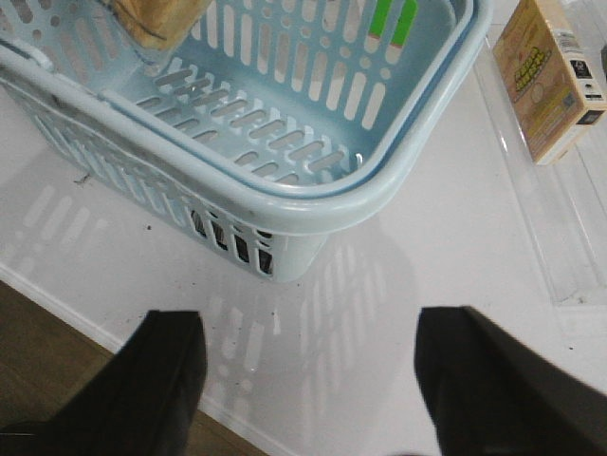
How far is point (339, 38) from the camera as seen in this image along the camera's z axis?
374 millimetres

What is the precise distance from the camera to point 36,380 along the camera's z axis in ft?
3.29

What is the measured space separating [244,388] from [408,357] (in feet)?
0.41

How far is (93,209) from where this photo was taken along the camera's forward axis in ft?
1.29

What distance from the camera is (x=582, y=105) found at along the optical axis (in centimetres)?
38.7

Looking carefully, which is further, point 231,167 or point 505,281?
point 505,281

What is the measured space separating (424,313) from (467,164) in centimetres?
38.1

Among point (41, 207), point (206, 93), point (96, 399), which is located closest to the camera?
point (96, 399)

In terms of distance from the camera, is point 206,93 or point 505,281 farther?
point 206,93

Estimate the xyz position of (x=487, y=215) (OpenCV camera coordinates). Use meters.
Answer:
(0.172, -0.002, 0.431)

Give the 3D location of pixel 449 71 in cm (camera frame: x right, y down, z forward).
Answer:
(7.9, -7.7, 24.9)

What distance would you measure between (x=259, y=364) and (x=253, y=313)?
38 millimetres

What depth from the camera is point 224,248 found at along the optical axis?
358 millimetres

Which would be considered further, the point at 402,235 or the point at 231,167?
the point at 402,235

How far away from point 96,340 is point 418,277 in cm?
25.7

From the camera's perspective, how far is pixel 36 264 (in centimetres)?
36.7

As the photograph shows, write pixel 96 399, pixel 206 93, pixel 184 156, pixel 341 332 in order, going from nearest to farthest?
pixel 96 399 → pixel 184 156 → pixel 341 332 → pixel 206 93

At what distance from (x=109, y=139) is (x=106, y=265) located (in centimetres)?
17.6

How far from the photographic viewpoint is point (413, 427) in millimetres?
338

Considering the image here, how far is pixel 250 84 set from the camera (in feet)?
1.51

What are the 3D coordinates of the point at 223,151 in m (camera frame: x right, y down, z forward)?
(-0.070, -0.060, 0.426)

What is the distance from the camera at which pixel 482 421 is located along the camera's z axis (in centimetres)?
7.7

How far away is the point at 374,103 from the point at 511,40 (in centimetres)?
18.6
